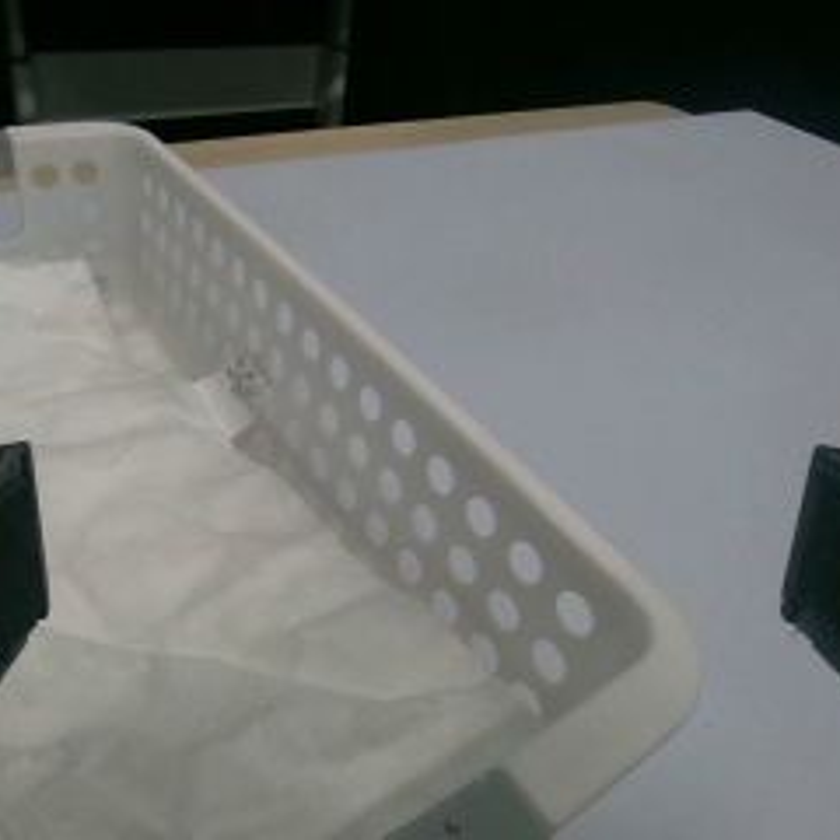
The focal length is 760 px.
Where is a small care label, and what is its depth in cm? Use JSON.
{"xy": [236, 393], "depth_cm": 24.1}
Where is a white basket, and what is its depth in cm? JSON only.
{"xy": [442, 512], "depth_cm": 17.4}
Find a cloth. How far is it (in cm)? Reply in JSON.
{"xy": [239, 691], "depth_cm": 16.6}
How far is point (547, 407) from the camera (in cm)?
30.3
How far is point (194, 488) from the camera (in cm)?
21.2
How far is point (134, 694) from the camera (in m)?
0.166
